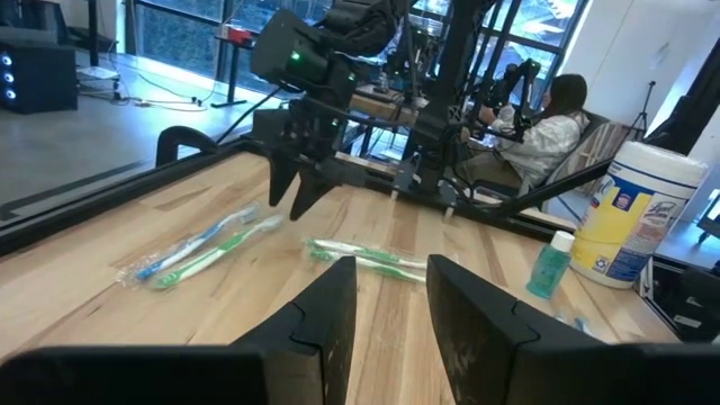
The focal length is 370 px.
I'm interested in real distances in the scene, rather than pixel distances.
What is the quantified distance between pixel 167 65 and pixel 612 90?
5382 millimetres

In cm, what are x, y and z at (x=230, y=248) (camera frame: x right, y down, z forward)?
(-14.8, 4.7, 40.8)

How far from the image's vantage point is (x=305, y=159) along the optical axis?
1.421 feet

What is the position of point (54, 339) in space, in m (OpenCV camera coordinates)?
(-0.217, 0.094, 0.254)

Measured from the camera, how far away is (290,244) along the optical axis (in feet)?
1.476

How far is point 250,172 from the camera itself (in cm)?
62.7

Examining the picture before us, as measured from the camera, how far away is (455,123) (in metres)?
0.637

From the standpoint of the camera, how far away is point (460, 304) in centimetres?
8.0

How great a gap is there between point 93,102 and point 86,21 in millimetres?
1071

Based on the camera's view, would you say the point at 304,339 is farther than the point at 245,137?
No

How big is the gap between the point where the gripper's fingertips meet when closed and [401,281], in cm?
33.7

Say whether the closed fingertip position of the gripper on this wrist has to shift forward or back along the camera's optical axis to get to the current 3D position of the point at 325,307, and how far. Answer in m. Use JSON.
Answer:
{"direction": "back", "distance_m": 0.038}

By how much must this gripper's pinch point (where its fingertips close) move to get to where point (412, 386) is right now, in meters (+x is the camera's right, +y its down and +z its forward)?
(0.031, 0.129, 0.188)

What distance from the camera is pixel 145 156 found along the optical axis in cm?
263.8

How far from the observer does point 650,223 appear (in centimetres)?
51.6

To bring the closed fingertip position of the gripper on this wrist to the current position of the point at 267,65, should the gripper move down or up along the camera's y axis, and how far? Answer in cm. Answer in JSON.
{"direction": "up", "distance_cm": 16.8}

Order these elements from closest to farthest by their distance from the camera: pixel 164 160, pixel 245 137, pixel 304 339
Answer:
pixel 304 339, pixel 164 160, pixel 245 137

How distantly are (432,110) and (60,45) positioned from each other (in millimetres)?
3656

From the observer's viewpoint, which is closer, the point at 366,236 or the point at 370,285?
the point at 370,285

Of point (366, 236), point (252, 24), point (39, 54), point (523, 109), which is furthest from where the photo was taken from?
point (252, 24)

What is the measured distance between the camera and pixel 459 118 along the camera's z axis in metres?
0.652

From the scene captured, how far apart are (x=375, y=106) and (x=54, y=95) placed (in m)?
2.789

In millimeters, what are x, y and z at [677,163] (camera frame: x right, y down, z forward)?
(432, -58, 493)

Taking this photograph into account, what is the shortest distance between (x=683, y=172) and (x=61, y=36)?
177.20 inches

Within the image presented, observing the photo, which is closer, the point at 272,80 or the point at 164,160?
the point at 272,80

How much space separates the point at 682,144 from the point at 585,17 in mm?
4190

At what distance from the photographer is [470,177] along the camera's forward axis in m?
2.242
